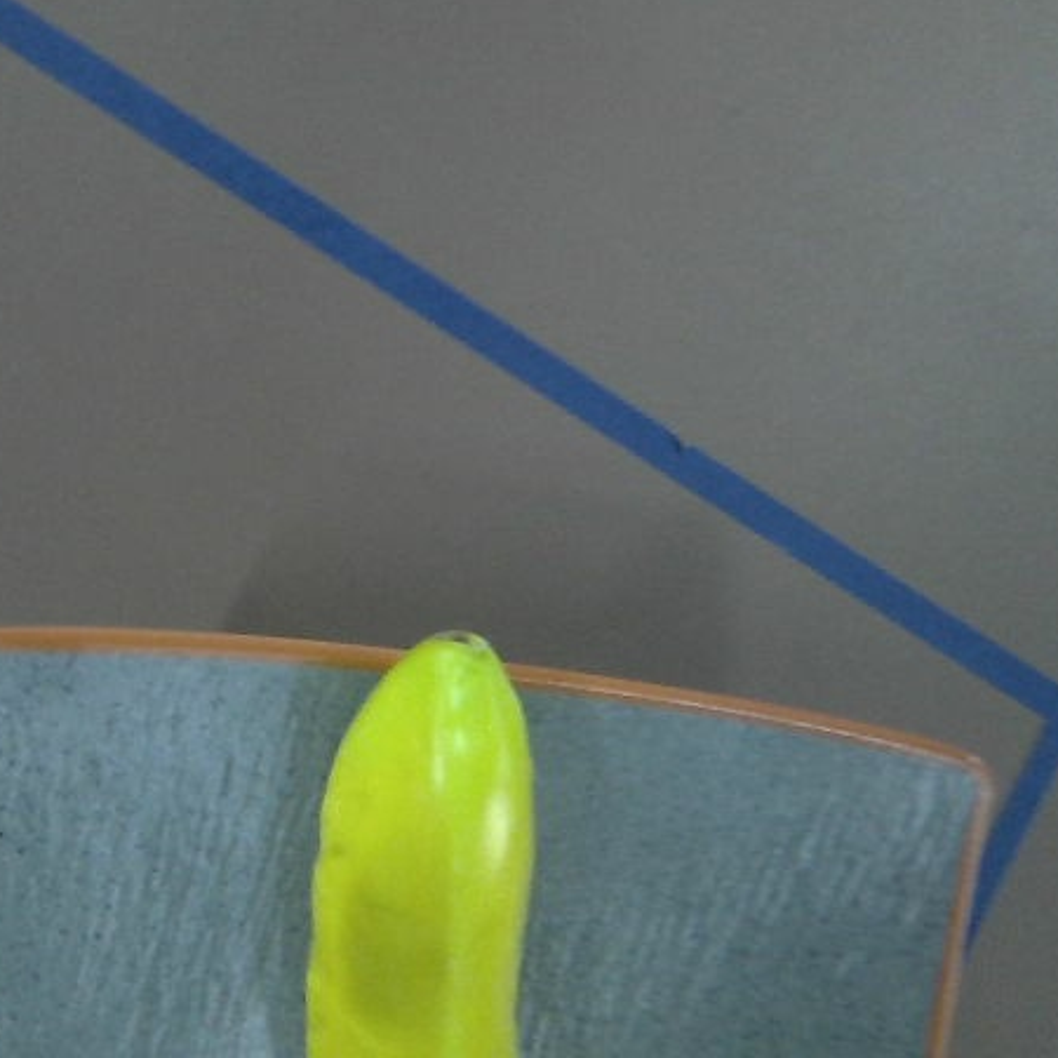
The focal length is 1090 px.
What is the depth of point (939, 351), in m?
0.288
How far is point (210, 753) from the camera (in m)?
0.199
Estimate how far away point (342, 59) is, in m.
0.259
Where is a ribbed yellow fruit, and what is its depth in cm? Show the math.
Location: (429, 812)
Edges: (320, 842), (531, 853)
Apparent size = √((531 - 320)² + (853 - 842)²) = 211 px
True size ≈ 3.6 cm
Depth = focal length · true size / apparent size = 1090 · 3.6 / 211 = 18.6 cm
